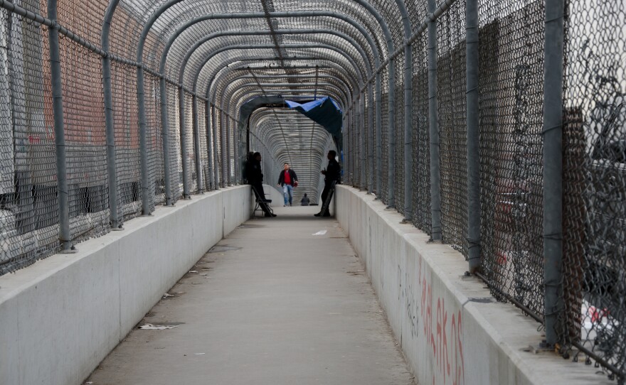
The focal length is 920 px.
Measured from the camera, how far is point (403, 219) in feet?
28.0

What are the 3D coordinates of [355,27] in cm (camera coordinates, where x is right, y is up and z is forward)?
(61, 239, 1325)

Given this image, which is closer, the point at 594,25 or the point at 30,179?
the point at 594,25

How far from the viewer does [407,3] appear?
337 inches

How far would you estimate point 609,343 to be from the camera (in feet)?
9.23

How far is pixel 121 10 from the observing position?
9562mm

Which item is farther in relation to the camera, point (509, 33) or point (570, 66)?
point (509, 33)

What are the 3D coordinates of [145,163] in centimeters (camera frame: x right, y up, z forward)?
(-189, 33, 1034)

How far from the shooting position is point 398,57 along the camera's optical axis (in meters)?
9.79

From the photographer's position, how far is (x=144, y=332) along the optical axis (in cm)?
810

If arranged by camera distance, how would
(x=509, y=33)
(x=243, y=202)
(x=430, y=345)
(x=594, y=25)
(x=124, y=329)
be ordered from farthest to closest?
1. (x=243, y=202)
2. (x=124, y=329)
3. (x=430, y=345)
4. (x=509, y=33)
5. (x=594, y=25)

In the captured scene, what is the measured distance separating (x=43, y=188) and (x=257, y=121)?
2579 centimetres

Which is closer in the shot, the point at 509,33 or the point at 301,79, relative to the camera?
the point at 509,33

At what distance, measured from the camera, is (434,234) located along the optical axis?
6504 mm

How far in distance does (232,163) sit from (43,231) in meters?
17.8

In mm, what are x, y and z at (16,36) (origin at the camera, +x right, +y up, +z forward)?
(-1840, 970, 5688)

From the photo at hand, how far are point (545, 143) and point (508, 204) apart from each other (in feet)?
3.27

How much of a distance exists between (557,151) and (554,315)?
0.59 metres

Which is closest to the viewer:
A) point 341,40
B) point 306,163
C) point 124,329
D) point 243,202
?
point 124,329

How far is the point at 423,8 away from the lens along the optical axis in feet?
24.9

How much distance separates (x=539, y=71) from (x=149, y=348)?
4.72m

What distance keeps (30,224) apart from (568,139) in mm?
3889

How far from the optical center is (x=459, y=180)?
5.80 meters
